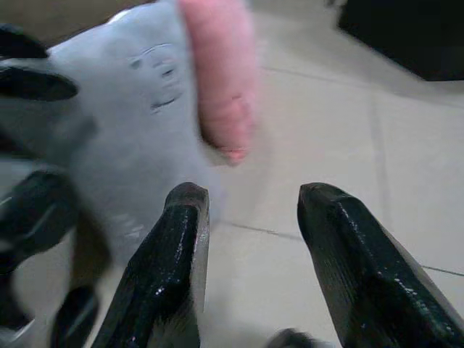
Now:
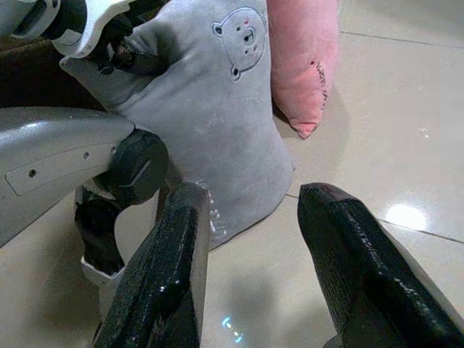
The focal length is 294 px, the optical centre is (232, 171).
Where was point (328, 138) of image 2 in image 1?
[256, 166]
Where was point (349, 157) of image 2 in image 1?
[277, 183]
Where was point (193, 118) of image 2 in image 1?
[114, 152]
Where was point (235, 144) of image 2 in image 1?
[160, 177]
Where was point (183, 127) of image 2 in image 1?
[103, 162]
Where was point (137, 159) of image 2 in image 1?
[47, 199]
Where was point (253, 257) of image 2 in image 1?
hidden
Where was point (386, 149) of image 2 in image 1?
[309, 174]
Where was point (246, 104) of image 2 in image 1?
[170, 137]
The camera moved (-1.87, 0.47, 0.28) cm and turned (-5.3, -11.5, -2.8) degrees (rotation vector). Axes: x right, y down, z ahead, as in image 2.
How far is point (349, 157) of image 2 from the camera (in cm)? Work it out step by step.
In image 1: (277, 183)
Lens distortion: small
With the camera's turn undone = (277, 183) rotated by (5.3, 11.5, 2.8) degrees = (340, 159)
Disparity in x = 340 - 349 = -9 px, too small to triangulate
Depth: about 58.7 cm
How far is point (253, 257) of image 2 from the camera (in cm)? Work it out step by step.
In image 1: hidden, so can't triangulate
Depth: about 50.8 cm
